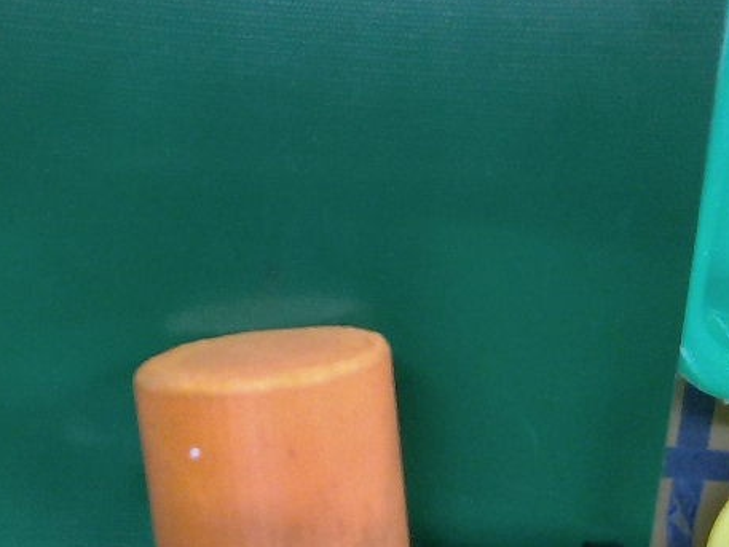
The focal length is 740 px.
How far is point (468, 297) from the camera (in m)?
0.147
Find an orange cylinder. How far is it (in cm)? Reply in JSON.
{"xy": [268, 428], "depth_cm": 11.6}
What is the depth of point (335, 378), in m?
0.119
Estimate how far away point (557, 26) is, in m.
0.140
